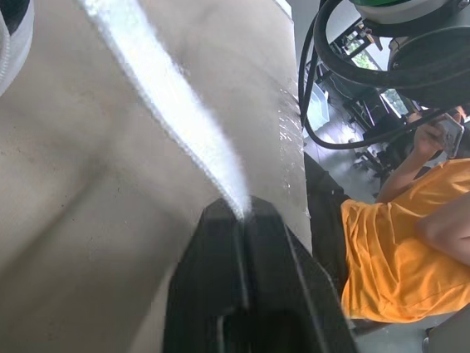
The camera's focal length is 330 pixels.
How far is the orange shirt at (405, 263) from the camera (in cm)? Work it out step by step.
True size: about 36.1 cm
Opposite edges: (405, 192), (405, 321)
Apparent size = 321 - 192 = 129 px
Depth = focal length * true size / apparent size = 330 * 36.1 / 129 = 92.3 cm
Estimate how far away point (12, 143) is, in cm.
10.2
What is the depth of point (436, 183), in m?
0.916
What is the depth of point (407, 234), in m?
0.855
